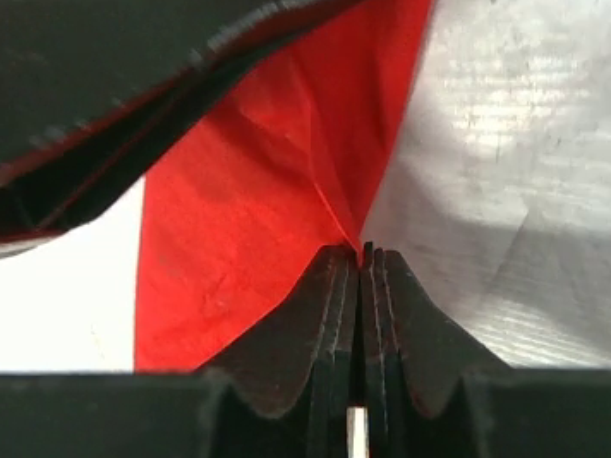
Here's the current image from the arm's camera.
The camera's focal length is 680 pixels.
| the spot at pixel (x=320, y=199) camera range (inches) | 5.6 |
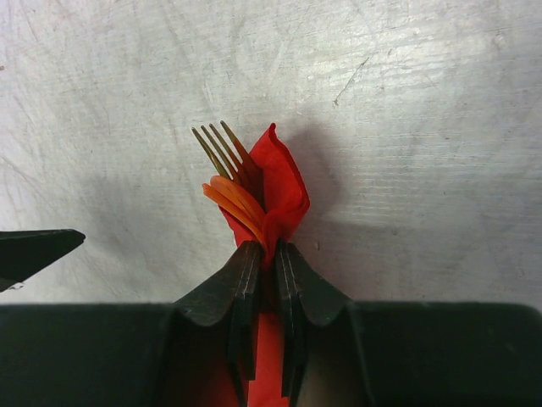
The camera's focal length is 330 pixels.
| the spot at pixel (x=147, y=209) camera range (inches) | 9.3 |
